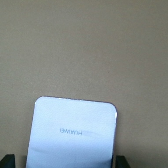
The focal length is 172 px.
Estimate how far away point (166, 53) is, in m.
0.17
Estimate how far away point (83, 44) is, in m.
0.18
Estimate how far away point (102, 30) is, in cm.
18.0
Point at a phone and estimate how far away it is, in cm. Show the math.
Location: (71, 147)
Opposite edges: (28, 145), (113, 154)
Span in the image = √((113 - 28)² + (154 - 145)²) = 85 px
Real span ≈ 7.3 cm
Distance from the camera = focal length × real span / span in the image = 172 × 7.3 / 85 = 14.8 cm
